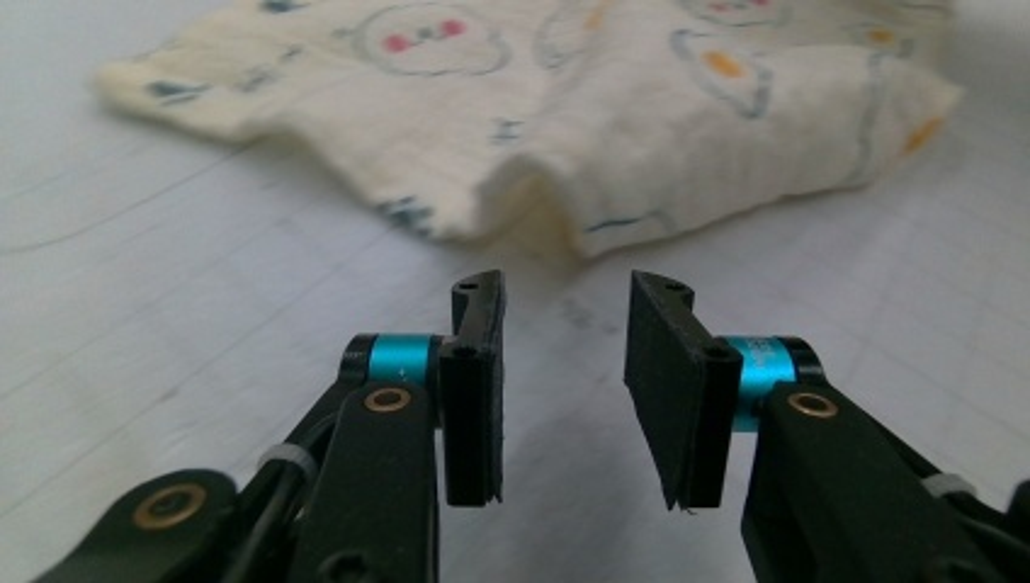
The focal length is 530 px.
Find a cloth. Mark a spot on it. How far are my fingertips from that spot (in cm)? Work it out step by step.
Where the fingertips would meet: at (560, 326), depth ≈ 11.4 cm
Cloth: at (666, 112), depth ≈ 14.5 cm
Ahead = object depth - fingertip depth = 14.5 - 11.4 = 3.1 cm
Right of the fingertips ≈ 3.2 cm
Down from the fingertips ≈ -5.7 cm
Total distance = √(ahead² + right² + down²) = √(3.1² + 3.2² + (-5.7)²) = 7.2 cm
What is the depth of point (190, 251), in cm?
13.9
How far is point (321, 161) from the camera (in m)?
0.163
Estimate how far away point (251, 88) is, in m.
0.180
